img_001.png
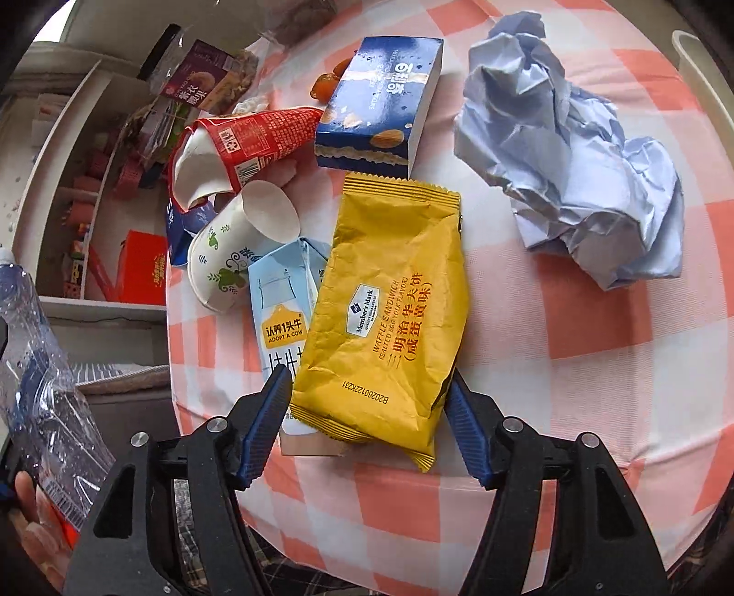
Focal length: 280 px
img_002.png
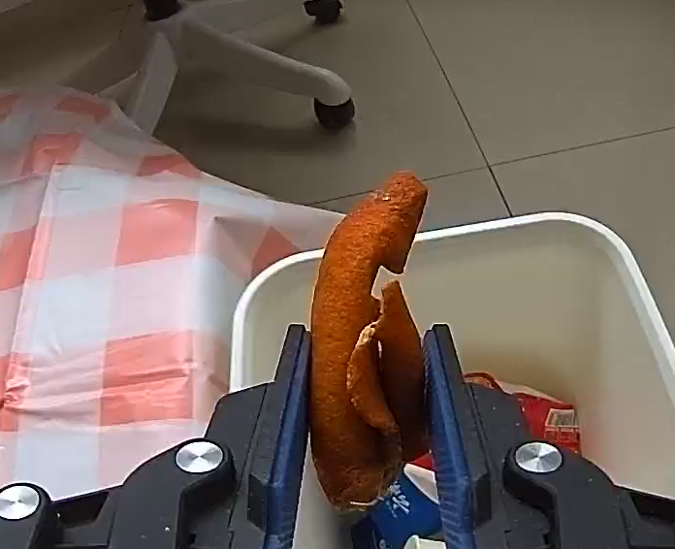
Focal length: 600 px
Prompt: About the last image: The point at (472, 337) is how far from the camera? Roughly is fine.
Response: Approx. 39 cm

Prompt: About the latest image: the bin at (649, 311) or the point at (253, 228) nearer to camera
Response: The bin at (649, 311)

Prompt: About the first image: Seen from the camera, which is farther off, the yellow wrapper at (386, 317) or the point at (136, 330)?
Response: The point at (136, 330)

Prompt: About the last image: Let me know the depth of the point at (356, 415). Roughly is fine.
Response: Approx. 11 cm

